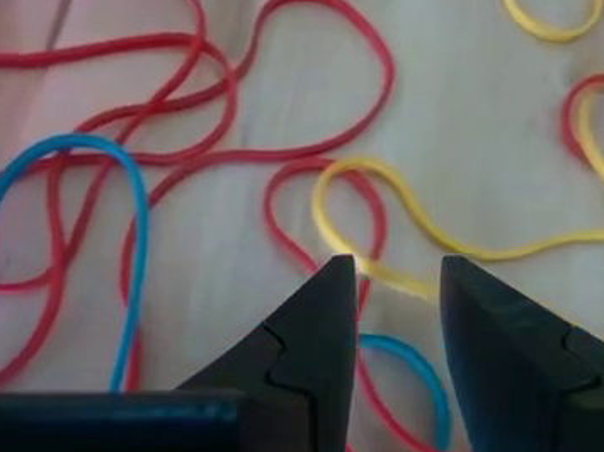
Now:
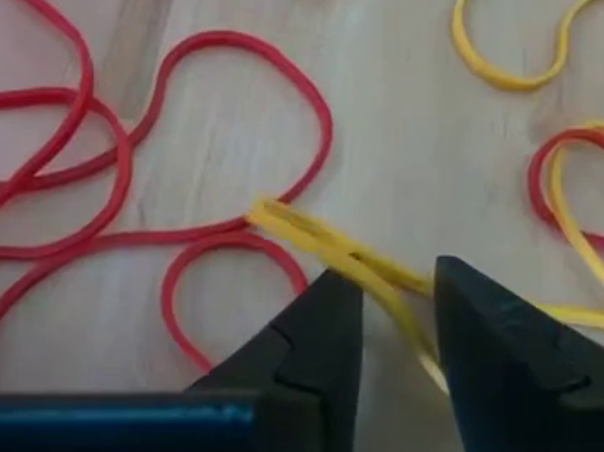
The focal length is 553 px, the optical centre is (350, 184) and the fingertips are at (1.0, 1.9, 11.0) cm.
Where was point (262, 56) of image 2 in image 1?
[338, 10]
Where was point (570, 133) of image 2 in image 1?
[597, 78]
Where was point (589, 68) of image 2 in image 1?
out of view
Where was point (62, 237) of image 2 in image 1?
[185, 147]
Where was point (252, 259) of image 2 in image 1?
[329, 181]
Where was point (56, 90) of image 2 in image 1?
[177, 35]
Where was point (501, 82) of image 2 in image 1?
[541, 34]
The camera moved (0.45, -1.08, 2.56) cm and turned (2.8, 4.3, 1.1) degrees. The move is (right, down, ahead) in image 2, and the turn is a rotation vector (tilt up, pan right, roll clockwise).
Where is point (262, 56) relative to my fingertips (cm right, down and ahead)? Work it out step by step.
In image 1: (338, 10)
Lens distortion: small
Without the rotation = (338, 10) rotated by (-2.8, -4.3, -1.1) degrees = (294, 39)
Shift in x = 294 - 262 = 32 px
Pixels from centre = 294 - 350 = -56 px
Depth = (focal length * move right - pixels from centre * move ahead) / shift = (553 * 0.45 - (-56) * 2.56) / 32 = (248.85 - (-143.36)) / 32 = 392.21 / 32 = 12.3 cm
Right of the camera = (x - centre x) * depth / focal length = (262 - 350) * 12.3 / 553 = -2.0 cm
Down from the camera = (y - centre y) * depth / focal length = (56 - 184) * 12.3 / 553 = -2.8 cm
Offset = (right, down, depth) - fingertips = (-2.0, -2.8, 12.3) - (1.0, 1.9, 11.0) = (-3.0, -4.7, 1.3) cm
Between the fingers? no
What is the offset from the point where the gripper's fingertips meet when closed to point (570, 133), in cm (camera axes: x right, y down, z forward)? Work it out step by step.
In image 1: (597, 78)
Lens distortion: small
Without the rotation = (597, 78) rotated by (-2.8, -4.3, -1.1) degrees = (545, 104)
Shift in y = 104 - 133 = -29 px
Pixels from centre = 104 - 184 = -80 px
Depth = (focal length * move down - pixels from centre * move ahead) / shift = (553 * (-1.08) - (-80) * 2.56) / (-29) = (-597.24 - (-204.8)) / (-29) = -392.44 / (-29) = 13.5 cm
Right of the camera = (x - centre x) * depth / focal length = (570 - 350) * 13.5 / 553 = 5.4 cm
Down from the camera = (y - centre y) * depth / focal length = (133 - 184) * 13.5 / 553 = -1.2 cm
Offset = (right, down, depth) - fingertips = (5.4, -1.2, 13.5) - (1.0, 1.9, 11.0) = (4.4, -3.1, 2.5) cm
Between the fingers? no
